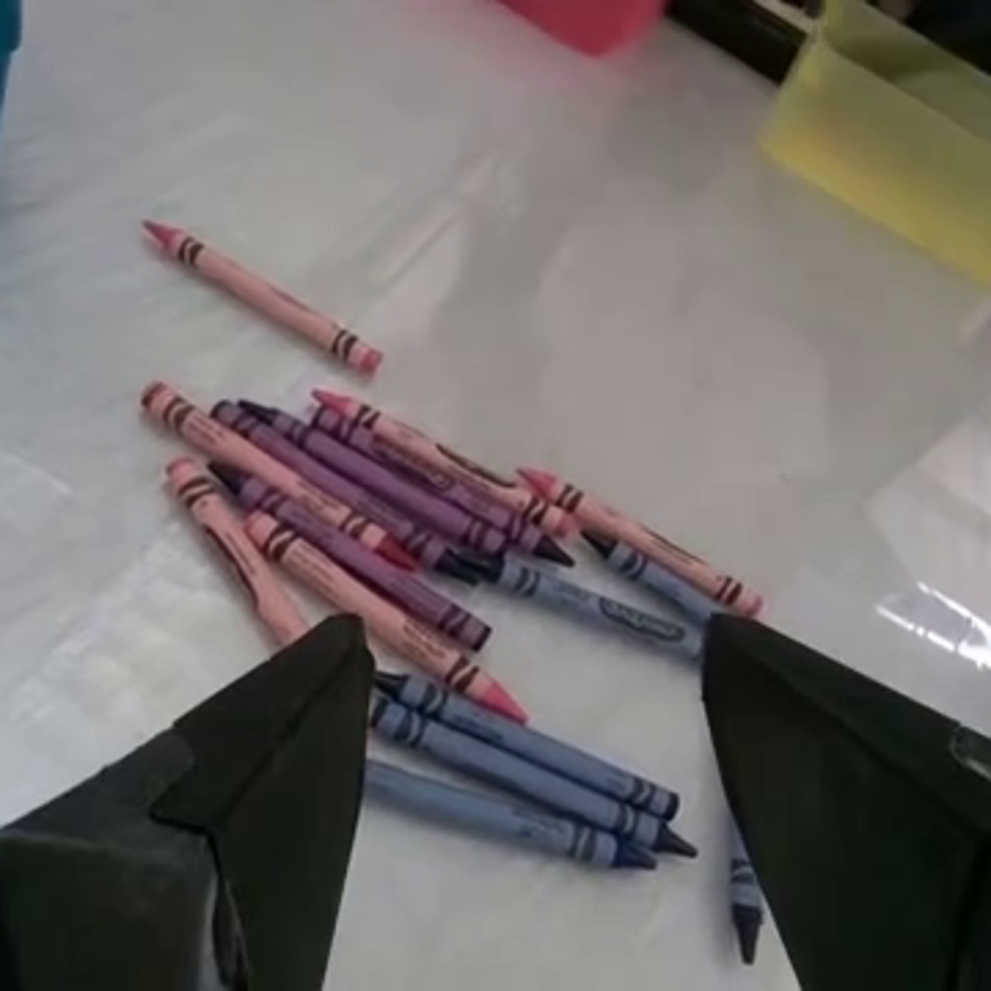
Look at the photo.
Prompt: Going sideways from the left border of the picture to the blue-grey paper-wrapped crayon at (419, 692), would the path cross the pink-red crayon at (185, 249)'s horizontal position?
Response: Yes

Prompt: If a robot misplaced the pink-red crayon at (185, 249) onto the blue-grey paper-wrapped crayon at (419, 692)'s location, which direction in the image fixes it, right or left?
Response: Left

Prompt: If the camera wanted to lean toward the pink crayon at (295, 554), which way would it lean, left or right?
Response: Left

